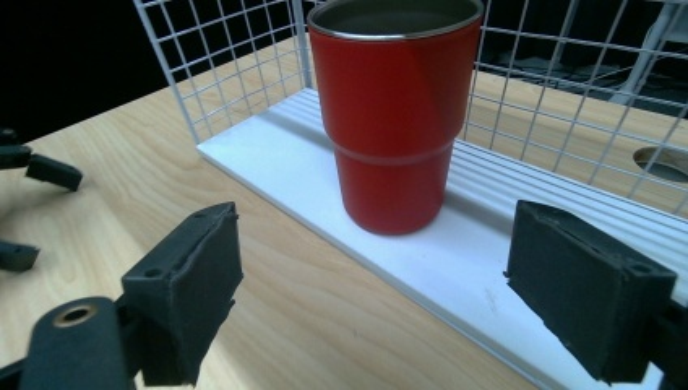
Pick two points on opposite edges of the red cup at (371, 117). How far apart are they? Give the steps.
Actual size ~ 7.7 cm
Edge pixels: (322, 117), (463, 117)
Apparent size = 463 - 322 = 141 px
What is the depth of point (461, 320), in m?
0.196
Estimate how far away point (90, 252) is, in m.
0.271
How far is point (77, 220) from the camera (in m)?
0.302
